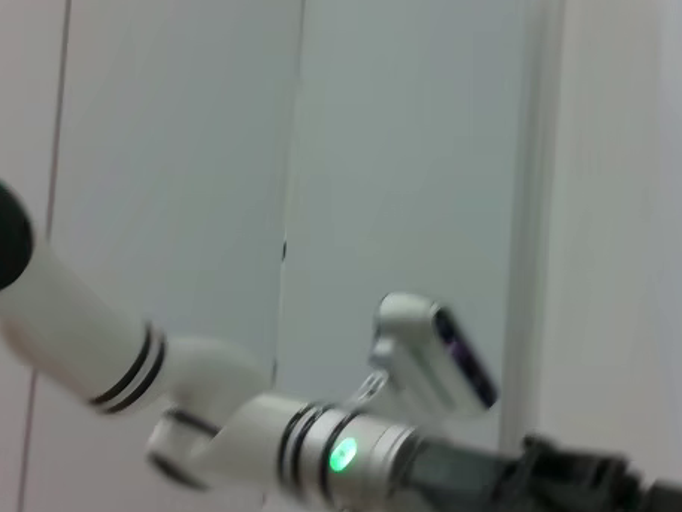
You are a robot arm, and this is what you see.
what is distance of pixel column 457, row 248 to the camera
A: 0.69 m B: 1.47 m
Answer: B: 1.47 m
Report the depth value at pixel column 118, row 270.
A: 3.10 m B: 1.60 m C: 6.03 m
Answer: B: 1.60 m
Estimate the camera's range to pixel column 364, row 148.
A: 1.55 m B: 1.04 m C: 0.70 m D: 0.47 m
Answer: A: 1.55 m
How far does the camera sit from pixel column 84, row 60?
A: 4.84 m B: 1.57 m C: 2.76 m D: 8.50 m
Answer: B: 1.57 m
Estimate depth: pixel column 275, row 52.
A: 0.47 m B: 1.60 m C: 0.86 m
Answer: B: 1.60 m
